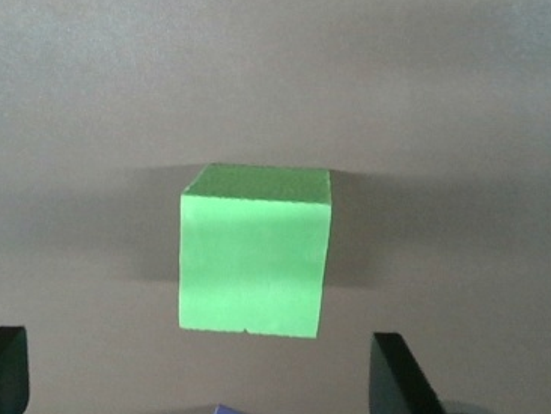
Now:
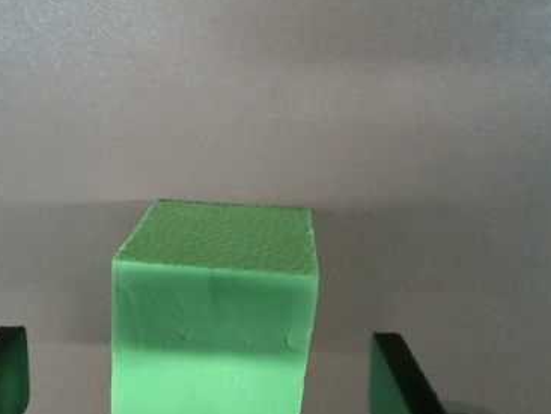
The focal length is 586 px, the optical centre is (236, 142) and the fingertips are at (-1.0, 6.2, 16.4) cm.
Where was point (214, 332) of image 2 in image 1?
[254, 250]
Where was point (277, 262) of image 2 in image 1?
[301, 197]
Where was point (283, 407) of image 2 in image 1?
[306, 307]
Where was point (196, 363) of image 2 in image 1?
[241, 273]
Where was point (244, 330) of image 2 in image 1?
[276, 248]
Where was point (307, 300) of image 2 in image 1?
[322, 225]
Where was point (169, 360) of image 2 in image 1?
[221, 271]
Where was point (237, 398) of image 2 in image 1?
[272, 299]
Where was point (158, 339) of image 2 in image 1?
[214, 255]
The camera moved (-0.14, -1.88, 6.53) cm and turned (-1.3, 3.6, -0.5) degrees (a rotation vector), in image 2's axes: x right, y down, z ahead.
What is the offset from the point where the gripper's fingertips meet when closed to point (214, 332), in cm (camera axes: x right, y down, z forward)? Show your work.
Match in image 1: (254, 250)
Lens distortion: small
Corrected for the turn = (254, 250) rotated by (1.3, -3.6, 0.5) degrees = (216, 236)
Shift in y = 236 - 332 = -96 px
Pixels from centre = 236 - 142 = 94 px
Depth = (focal length * move down - pixels from centre * move ahead) / shift = (586 * (-1.88) - 94 * 6.53) / (-96) = (-1101.68 - 613.82) / (-96) = -1715.5 / (-96) = 17.9 cm
Right of the camera = (x - centre x) * depth / focal length = (214 - 236) * 17.9 / 586 = -0.7 cm
Down from the camera = (y - centre y) * depth / focal length = (332 - 142) * 17.9 / 586 = 5.8 cm
From the fingertips = (right, down, depth) - fingertips = (-0.7, 5.8, 17.9) - (-1.0, 6.2, 16.4) = (0.3, -0.4, 1.5) cm
If I closed now, would that point be between the fingertips? maybe
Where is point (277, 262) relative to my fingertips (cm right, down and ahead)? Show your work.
Match in image 1: (301, 197)
Lens distortion: small
Corrected for the turn = (301, 197) rotated by (1.3, -3.6, 0.5) degrees = (263, 184)
Shift in y = 184 - 262 = -78 px
Pixels from centre = 184 - 142 = 42 px
Depth = (focal length * move down - pixels from centre * move ahead) / shift = (586 * (-1.88) - 42 * 6.53) / (-78) = (-1101.68 - 274.26) / (-78) = -1375.94 / (-78) = 17.6 cm
Right of the camera = (x - centre x) * depth / focal length = (277 - 236) * 17.6 / 586 = 1.2 cm
Down from the camera = (y - centre y) * depth / focal length = (262 - 142) * 17.6 / 586 = 3.6 cm
From the fingertips = (right, down, depth) - fingertips = (1.2, 3.6, 17.6) - (-1.0, 6.2, 16.4) = (2.2, -2.6, 1.2) cm
If I closed now, would that point be between the fingertips? no
